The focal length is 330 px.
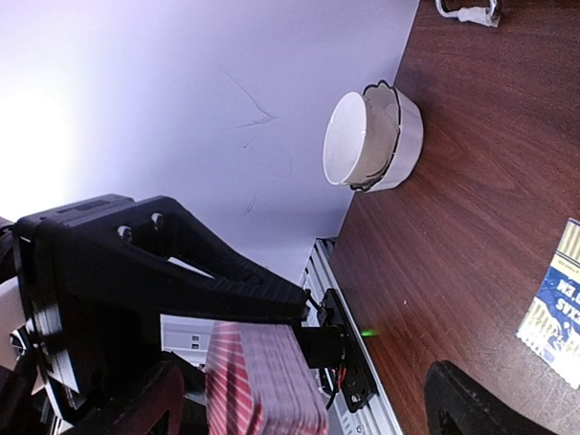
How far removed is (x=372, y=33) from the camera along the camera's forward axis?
418mm

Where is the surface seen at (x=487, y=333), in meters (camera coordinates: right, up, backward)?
(0.164, -0.098, -0.225)

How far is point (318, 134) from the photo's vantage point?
1.645ft

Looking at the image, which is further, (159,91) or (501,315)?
(159,91)

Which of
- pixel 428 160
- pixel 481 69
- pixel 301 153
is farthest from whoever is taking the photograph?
pixel 301 153

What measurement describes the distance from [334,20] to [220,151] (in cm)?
26.4

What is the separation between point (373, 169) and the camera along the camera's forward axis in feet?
1.136

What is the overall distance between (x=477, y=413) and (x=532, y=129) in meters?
0.235

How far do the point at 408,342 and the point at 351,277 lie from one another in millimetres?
159

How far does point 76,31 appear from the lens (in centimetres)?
34.7

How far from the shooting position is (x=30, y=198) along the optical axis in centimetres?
47.3

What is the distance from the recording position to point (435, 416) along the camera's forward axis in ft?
0.291

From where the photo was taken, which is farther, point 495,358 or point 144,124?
point 144,124

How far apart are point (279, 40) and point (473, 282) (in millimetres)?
391

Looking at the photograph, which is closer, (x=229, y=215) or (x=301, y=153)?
(x=301, y=153)

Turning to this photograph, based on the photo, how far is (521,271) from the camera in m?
0.204

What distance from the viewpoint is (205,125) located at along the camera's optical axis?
469 mm

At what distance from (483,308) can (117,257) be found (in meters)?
0.270

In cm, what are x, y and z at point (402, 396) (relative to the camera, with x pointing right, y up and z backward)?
(12.5, -20.2, -31.2)

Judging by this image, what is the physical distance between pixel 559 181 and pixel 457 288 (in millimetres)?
136

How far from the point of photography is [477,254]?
0.829 feet

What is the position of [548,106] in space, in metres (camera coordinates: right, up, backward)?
(0.200, 0.085, -0.185)

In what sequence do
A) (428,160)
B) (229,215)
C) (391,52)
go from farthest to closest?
(229,215)
(391,52)
(428,160)
